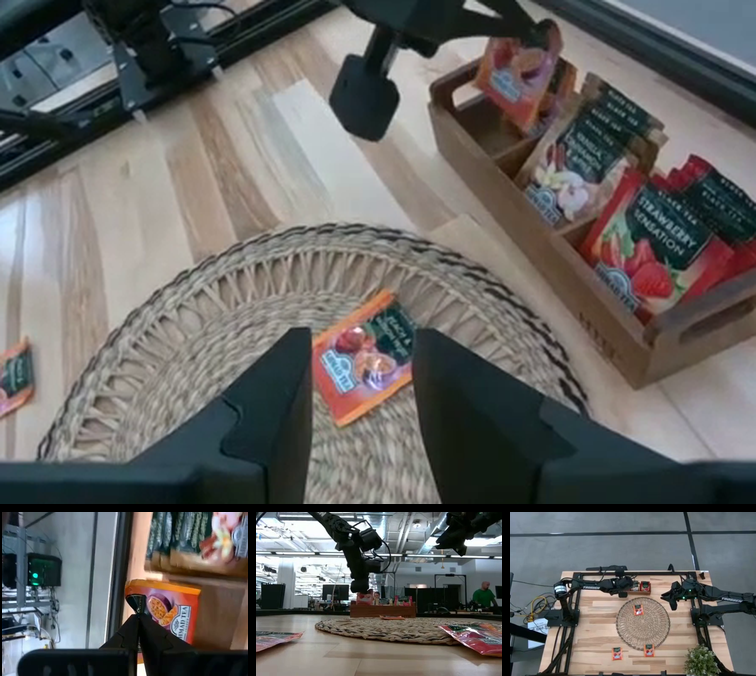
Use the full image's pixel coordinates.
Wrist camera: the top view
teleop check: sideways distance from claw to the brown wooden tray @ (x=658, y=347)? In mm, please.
155 right
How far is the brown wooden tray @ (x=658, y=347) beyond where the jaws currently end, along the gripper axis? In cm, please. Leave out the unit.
13.4
